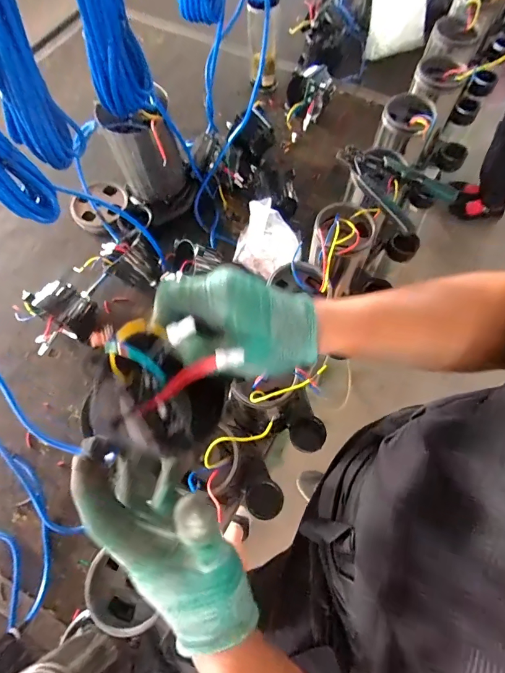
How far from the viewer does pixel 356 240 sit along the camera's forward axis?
0.541m

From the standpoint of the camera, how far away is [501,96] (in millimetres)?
1123

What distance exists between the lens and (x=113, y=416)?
324 mm

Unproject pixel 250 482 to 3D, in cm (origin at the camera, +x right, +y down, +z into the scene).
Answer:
(-0.3, 22.2, 58.1)

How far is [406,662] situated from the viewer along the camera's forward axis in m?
0.251

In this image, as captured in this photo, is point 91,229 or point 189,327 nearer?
point 189,327

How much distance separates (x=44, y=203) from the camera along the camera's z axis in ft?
1.483

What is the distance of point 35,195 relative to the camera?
0.449 metres

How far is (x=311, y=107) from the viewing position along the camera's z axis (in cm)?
84.0

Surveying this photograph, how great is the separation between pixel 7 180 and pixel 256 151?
52.0 centimetres

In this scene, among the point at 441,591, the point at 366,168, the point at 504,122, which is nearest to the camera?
the point at 441,591

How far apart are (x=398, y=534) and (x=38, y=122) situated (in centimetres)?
54.1

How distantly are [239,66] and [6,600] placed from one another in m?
1.291

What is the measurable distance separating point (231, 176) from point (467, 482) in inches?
27.55

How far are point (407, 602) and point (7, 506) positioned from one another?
1.919 ft

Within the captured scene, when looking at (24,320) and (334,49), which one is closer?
(24,320)

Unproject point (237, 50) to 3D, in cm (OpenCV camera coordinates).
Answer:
(-3.8, -74.5, 99.1)

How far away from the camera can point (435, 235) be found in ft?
4.610

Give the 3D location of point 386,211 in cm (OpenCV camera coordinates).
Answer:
(19.4, -18.0, 55.1)

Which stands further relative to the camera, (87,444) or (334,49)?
(334,49)

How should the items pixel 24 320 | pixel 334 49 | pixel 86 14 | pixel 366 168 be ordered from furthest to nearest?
pixel 334 49 > pixel 24 320 > pixel 366 168 > pixel 86 14

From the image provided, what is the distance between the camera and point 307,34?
91.6cm

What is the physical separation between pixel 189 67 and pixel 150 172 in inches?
21.30
